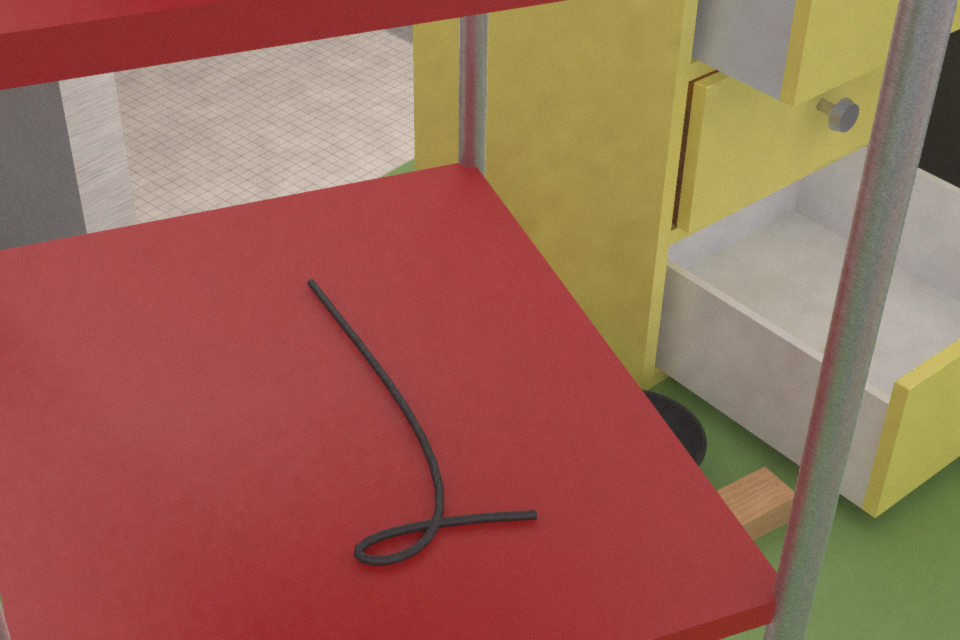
Question: Is point (622, 62) less than 200 centimetres from the camera?
[A] No
[B] Yes
Answer: [B] Yes

Question: Is point (46, 182) less than 100 centimetres from the camera?
[A] Yes
[B] No
Answer: [B] No

Question: Is point (382, 256) less than 110 centimetres from the camera?
[A] No
[B] Yes
Answer: [B] Yes

